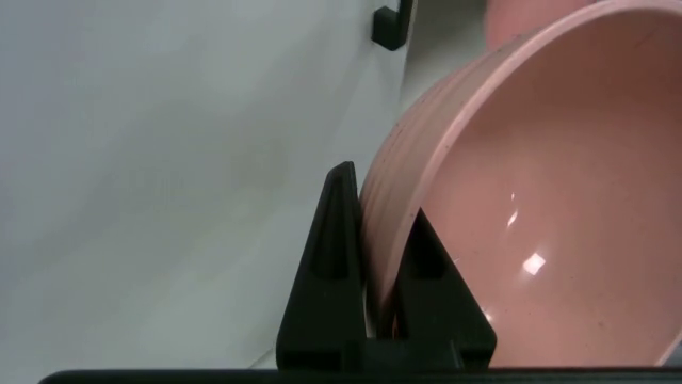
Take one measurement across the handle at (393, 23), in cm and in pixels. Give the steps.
Physical size ≈ 2.2 cm
Opposite edges: (373, 21), (408, 26)
Size in pixels = √((408 − 373)² + (26 − 21)²) = 35 px
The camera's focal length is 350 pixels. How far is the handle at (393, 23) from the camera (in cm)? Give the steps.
Depth = focal length × physical size ÷ size in pixels = 350 × 2.2 ÷ 35 = 22.0 cm
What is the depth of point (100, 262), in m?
0.200
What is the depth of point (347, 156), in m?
0.317
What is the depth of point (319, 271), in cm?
8.5
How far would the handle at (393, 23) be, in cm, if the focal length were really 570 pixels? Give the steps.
Depth = focal length × physical size ÷ size in pixels = 570 × 2.2 ÷ 35 = 35.8 cm
